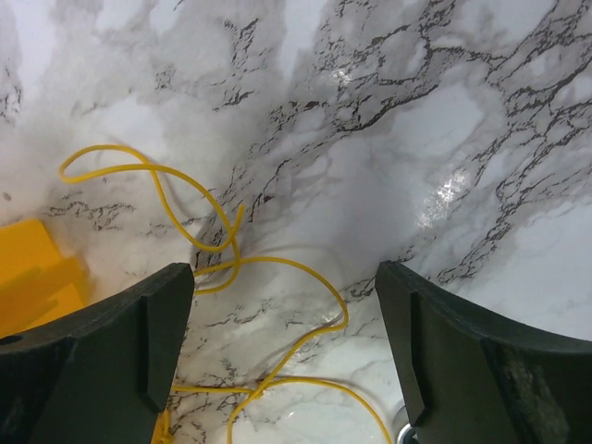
1. how far away is point (470, 58) from the camera in this shot
Reply in plain English.
12.7 centimeters.
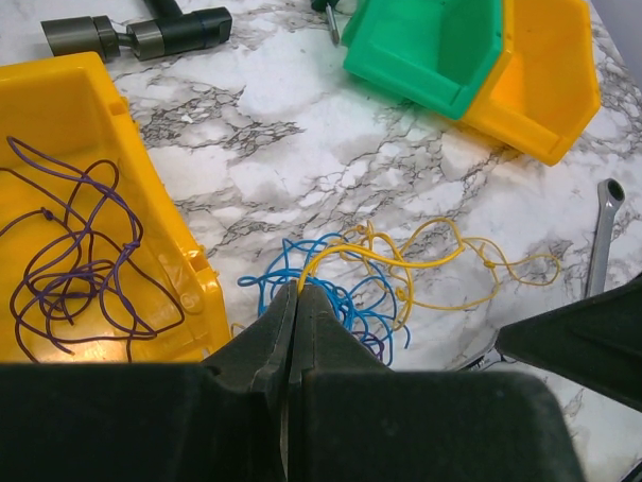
2. how far away is point (419, 277) from the camera in this shot
Reply in plain English.
34.2 centimeters.
